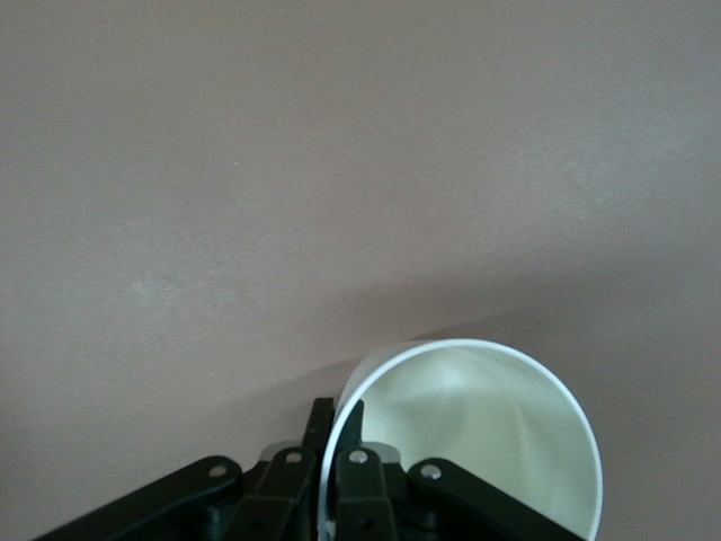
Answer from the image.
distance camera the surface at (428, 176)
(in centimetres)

23.0 centimeters

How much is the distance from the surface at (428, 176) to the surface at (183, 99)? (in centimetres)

13.5 centimeters

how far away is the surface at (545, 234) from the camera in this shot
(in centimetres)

23.0 centimeters

